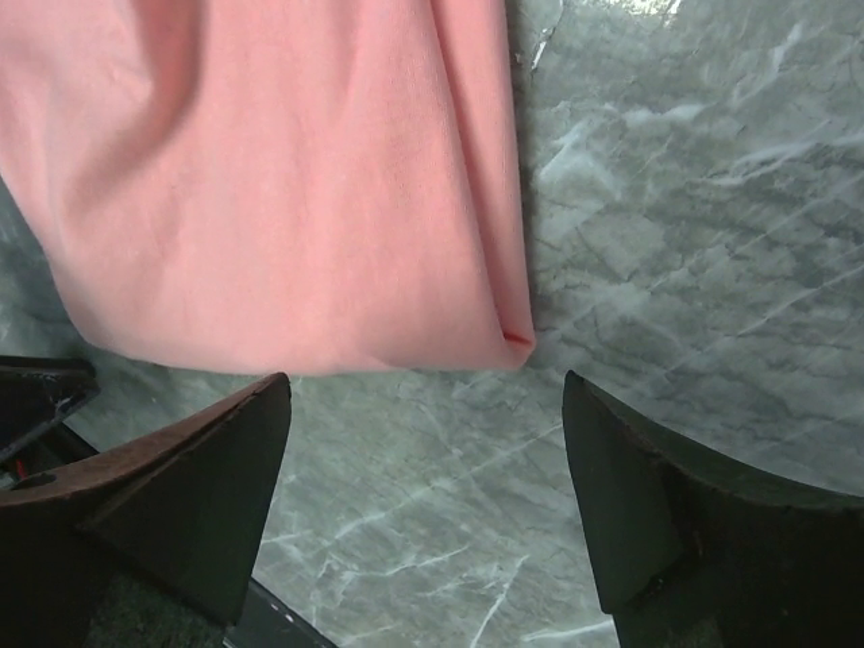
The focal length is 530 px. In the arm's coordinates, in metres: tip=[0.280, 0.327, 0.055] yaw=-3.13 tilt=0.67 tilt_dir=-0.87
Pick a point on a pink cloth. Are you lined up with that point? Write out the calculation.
Pink cloth: at (265, 185)
Going straight down, the gripper lands at: (452, 361)
Error right in the picture ≈ -0.071 m
Error up in the picture ≈ 0.049 m
Picture right, in the arm's axes = (cos(yaw), sin(yaw)) = (cos(-3.13), sin(-3.13)) = (-1.000, -0.012)
Picture up, in the arm's axes = (-sin(yaw), cos(yaw)) = (0.012, -1.000)
Move = error right × picture right + error up × picture up = -0.071 × (-1.000, -0.012) + 0.049 × (0.012, -1.000) = (0.072, -0.048) m
Goal = tip + move = (0.280, 0.327) + (0.072, -0.048) = (0.352, 0.279) m
Length of the move = √(0.072² + (-0.048)²) = 0.087 m
Lined up (within 0.02 m)? 0.087 ≥ 0.02, so no
